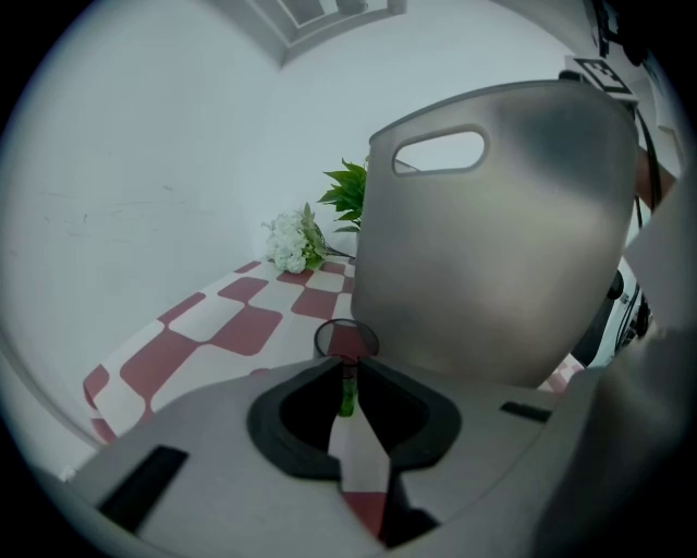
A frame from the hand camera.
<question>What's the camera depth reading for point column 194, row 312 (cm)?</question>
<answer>18.4 cm</answer>
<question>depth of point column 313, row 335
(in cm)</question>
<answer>20.1 cm</answer>
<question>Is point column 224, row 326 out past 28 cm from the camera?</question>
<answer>no</answer>
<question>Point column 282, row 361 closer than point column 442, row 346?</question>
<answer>no</answer>
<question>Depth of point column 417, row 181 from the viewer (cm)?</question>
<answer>10.6 cm</answer>
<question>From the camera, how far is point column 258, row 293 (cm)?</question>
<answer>26.5 cm</answer>
